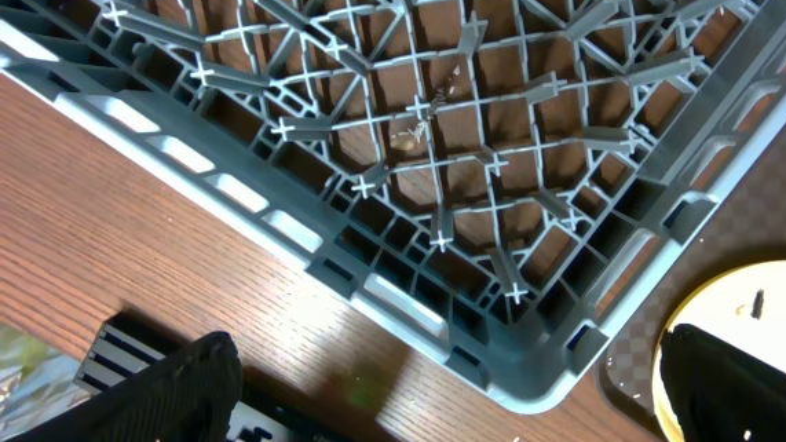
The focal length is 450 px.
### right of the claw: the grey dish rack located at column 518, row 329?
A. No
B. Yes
B.

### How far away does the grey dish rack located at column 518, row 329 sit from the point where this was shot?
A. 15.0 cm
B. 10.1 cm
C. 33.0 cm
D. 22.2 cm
C.

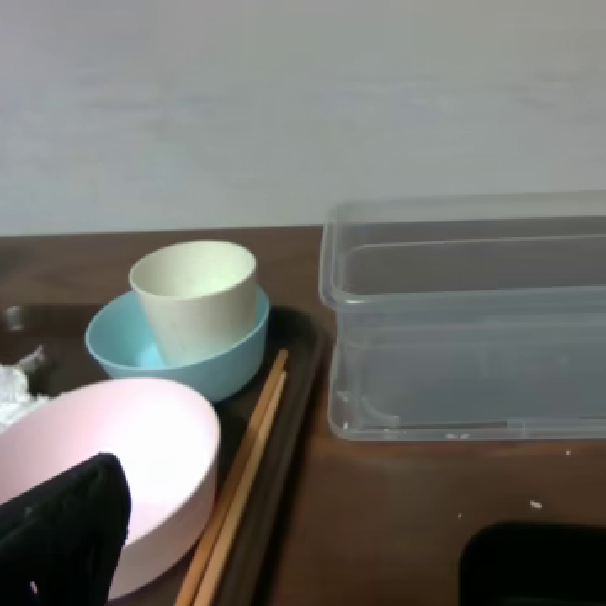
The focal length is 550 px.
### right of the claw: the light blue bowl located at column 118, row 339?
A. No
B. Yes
A.

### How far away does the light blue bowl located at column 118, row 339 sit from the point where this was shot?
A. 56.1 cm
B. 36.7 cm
B.

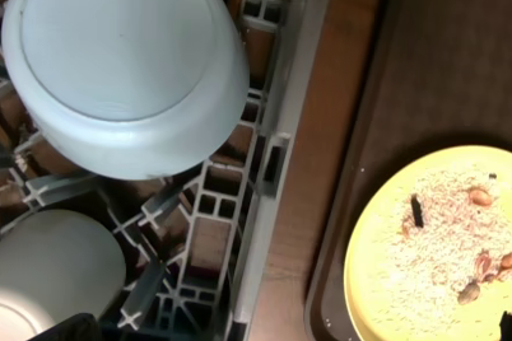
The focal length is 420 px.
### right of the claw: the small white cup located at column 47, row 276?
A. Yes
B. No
B.

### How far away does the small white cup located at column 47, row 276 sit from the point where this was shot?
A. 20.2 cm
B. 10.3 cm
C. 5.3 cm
A.

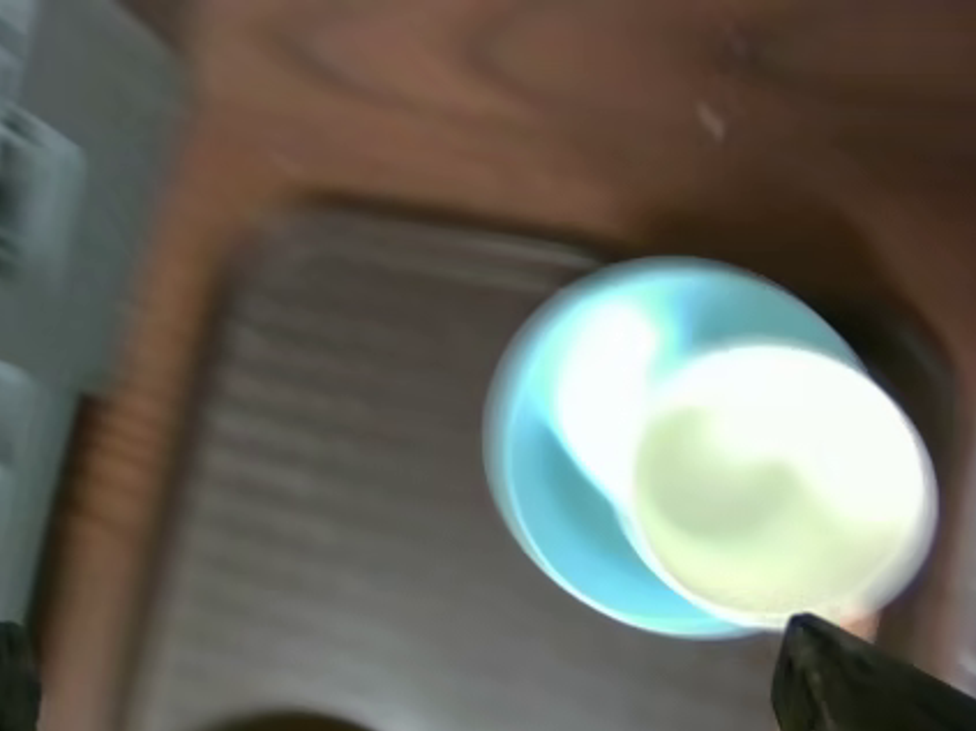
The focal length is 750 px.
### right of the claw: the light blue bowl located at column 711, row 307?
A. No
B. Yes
B.

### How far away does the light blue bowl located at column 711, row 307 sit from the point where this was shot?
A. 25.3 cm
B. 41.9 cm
A.

